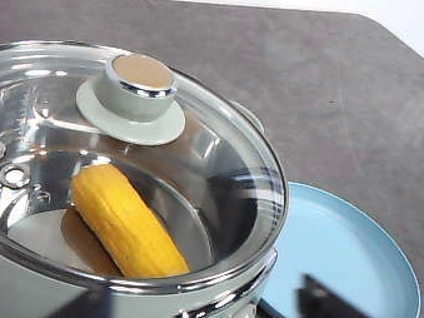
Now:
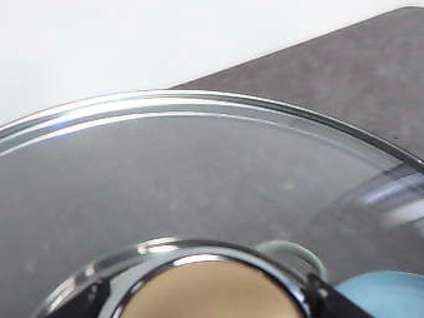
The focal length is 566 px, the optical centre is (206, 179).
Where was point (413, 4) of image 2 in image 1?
[365, 14]
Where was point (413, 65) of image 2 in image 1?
[356, 57]
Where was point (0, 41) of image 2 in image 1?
out of view
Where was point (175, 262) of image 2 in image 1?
moved
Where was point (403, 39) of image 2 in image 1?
[351, 36]
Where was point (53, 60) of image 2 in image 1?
out of view
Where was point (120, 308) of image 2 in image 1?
moved
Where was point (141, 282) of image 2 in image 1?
moved
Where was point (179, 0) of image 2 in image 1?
out of view
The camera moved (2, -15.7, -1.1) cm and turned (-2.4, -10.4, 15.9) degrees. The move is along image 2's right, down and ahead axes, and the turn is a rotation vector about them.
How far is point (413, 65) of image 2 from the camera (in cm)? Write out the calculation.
Same point in image 1: (356, 57)
Lens distortion: small
Corrected for the turn = (356, 57) rotated by (2.4, 10.4, -15.9) degrees = (427, -30)
Shift in y = -30 - 65 = -95 px
Pixels from centre = -30 - 179 = -209 px
Depth = (focal length · move down - pixels from centre · move ahead) / shift = (566 · (-15.7) - (-209) · (-1.1)) / (-95) = (-8886.2 - 229.9) / (-95) = -9116.1 / (-95) = 96.0 cm
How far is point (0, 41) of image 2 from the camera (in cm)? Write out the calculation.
Same point in image 1: out of view, so can't triangulate
Depth ≈ 70.7 cm
